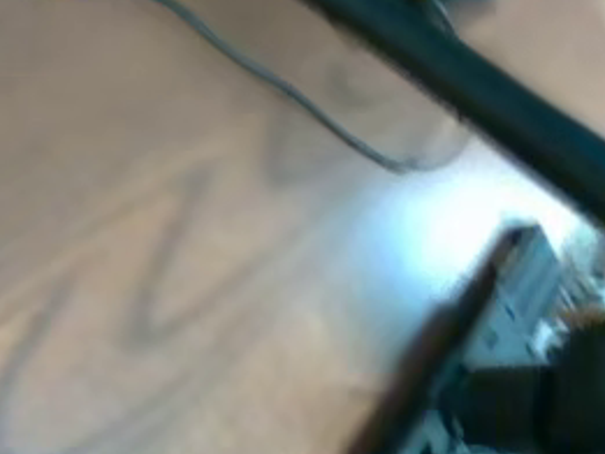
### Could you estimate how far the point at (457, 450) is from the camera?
48.2 centimeters.

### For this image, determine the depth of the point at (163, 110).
41.1 centimeters.

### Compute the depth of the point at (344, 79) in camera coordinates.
53.3 centimeters.

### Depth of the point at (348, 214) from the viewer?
50.7 centimeters.

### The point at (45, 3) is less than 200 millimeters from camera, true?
No.

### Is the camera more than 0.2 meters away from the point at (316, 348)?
Yes.

